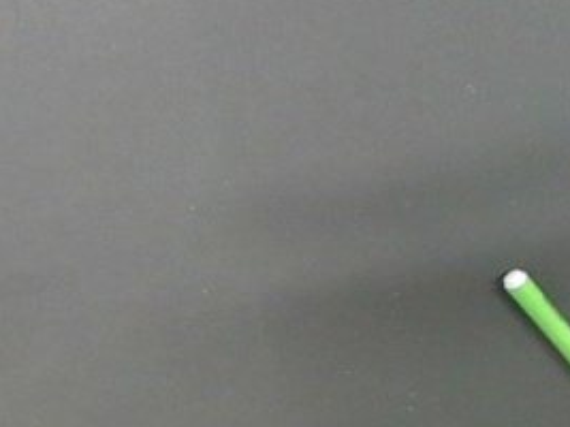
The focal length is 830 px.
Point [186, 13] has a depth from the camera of 499 millimetres.
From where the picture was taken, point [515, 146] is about 540 millimetres away.
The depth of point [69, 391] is 555 millimetres.
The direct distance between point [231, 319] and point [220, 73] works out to 162 millimetres.
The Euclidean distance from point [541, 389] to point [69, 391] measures 319 millimetres.
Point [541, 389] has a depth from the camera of 584 millimetres.
